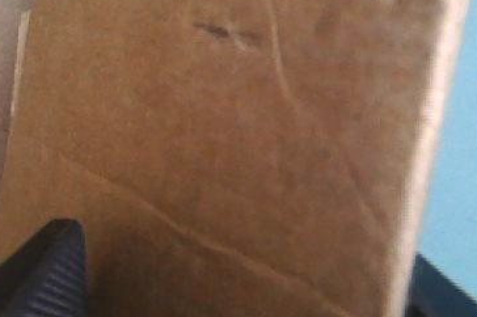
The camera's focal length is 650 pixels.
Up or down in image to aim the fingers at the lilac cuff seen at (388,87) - no lilac cuff visible
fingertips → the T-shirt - can't see any T-shirt
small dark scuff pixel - (227,30)
